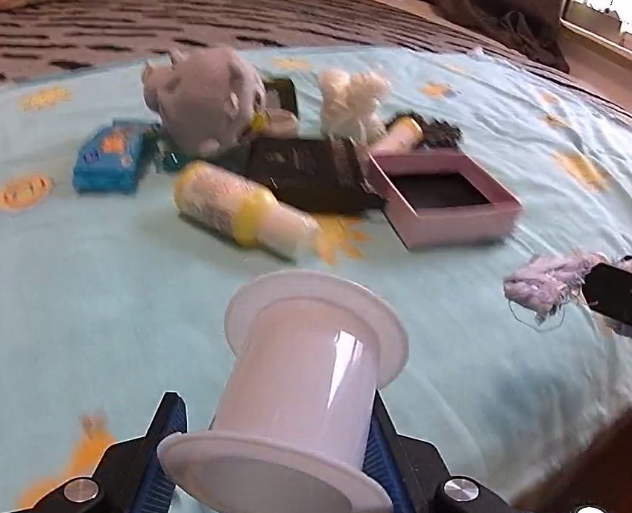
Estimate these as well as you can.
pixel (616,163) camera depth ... 438 millimeters
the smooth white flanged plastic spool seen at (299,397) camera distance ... 87 millimeters
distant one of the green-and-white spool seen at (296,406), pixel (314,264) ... no green-and-white spool visible
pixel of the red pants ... not visible
